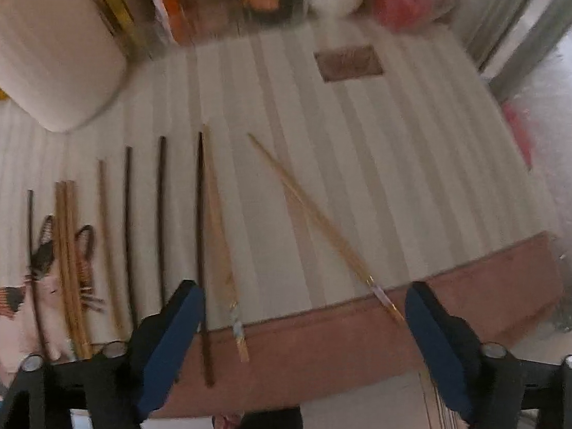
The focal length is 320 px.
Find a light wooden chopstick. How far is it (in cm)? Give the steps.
Pixel: (341, 245)
Edges: (247, 133), (404, 321)
Apparent span = √((404 − 247)² + (321 − 133)²) = 245 px
Actual span ≈ 22.2 cm
Depth = focal length × actual span / apparent span = 320 × 22.2 / 245 = 29.0 cm
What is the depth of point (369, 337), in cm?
25.1
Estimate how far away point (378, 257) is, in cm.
26.8
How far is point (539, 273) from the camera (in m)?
0.265
